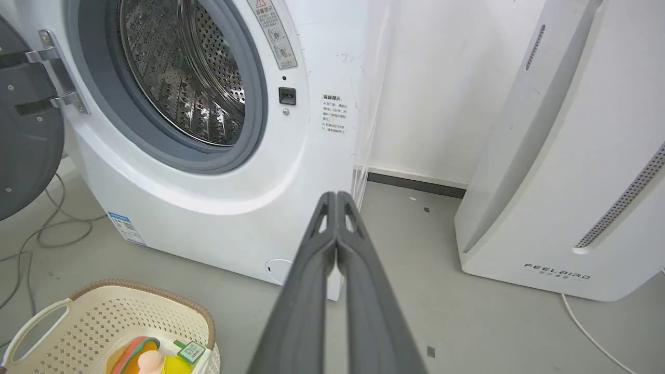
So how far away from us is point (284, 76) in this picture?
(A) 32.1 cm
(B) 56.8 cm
A
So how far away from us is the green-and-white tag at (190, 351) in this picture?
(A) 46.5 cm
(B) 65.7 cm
A
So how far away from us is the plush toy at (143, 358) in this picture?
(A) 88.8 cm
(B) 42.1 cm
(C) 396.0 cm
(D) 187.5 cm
B
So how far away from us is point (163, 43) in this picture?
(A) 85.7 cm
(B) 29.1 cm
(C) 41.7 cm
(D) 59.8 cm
D
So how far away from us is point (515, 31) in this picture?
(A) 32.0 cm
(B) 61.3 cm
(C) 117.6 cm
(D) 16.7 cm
B
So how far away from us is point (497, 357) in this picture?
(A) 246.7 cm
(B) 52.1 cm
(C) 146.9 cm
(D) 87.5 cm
B
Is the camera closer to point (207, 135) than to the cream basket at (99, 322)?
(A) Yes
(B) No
B
